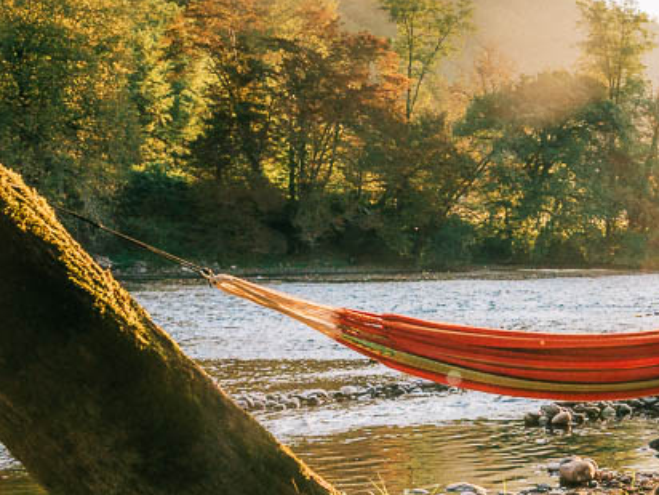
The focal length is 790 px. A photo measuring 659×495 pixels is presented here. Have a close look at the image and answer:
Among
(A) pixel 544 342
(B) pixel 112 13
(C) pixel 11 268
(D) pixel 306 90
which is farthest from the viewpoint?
(D) pixel 306 90

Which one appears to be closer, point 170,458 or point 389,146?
point 170,458

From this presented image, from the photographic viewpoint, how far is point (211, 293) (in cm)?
2021

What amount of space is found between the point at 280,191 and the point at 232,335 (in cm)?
1812

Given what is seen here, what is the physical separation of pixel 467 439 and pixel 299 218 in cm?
2321

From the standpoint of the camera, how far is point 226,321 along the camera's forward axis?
572 inches

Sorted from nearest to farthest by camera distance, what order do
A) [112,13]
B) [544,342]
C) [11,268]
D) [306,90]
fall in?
1. [11,268]
2. [544,342]
3. [112,13]
4. [306,90]

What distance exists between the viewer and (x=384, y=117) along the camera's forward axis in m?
30.6

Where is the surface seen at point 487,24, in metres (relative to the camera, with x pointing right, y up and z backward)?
(13.58, 18.86, -68.60)

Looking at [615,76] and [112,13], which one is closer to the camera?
[112,13]

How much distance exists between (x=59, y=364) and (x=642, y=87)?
32.5 m

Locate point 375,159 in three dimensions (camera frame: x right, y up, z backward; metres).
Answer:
(1.91, 3.16, -30.39)

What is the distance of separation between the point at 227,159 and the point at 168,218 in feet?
9.53

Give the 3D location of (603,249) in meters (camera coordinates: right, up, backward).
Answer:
(10.75, 0.04, -30.23)

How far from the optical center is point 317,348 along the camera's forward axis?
1159 centimetres

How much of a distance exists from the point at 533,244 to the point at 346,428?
2461 centimetres

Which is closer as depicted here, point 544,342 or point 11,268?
point 11,268

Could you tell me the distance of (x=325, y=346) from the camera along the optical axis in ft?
38.4

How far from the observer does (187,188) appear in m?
30.5

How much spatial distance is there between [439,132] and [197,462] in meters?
28.7

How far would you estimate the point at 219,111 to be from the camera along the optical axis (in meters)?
31.1

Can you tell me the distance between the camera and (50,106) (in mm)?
23638

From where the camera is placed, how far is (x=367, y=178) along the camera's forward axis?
3061 centimetres
